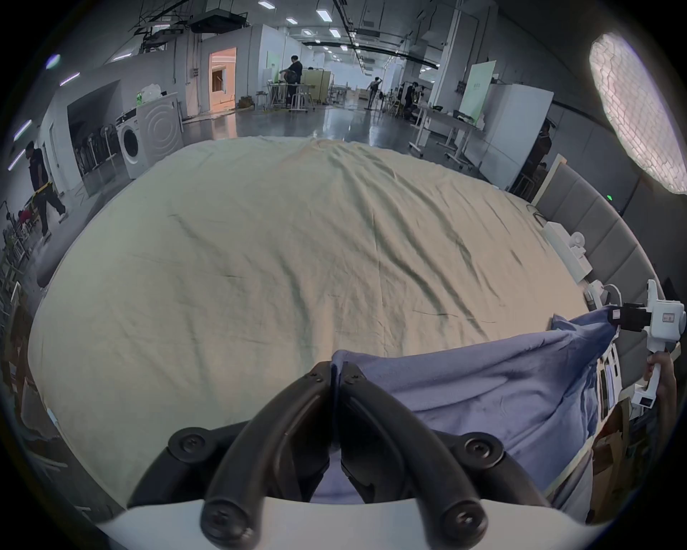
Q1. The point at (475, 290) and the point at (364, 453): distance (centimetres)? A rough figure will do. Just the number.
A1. 34

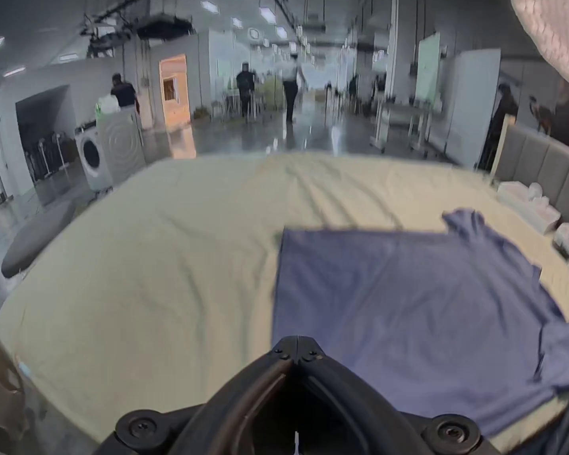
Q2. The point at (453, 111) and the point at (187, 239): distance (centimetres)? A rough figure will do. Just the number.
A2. 398

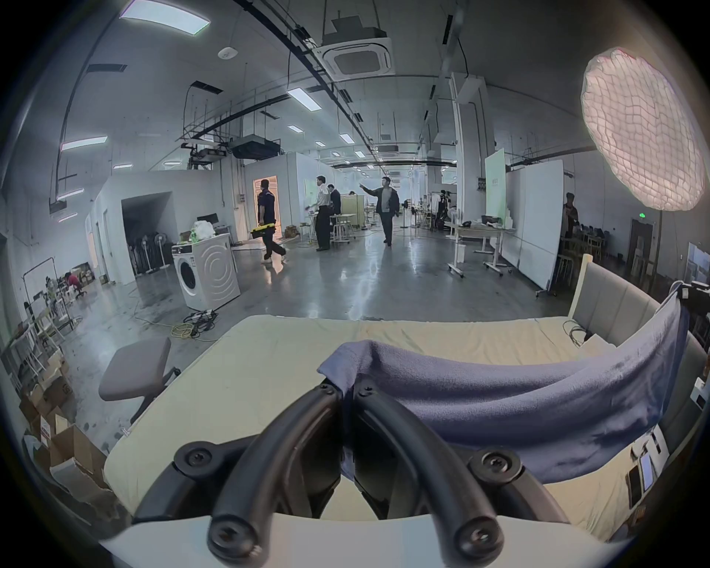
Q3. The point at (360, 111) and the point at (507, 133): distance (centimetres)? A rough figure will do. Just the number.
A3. 481

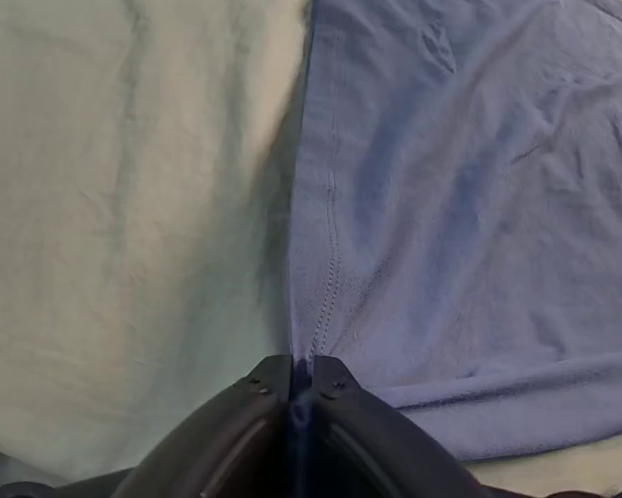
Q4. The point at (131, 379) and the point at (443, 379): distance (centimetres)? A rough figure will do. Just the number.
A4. 14

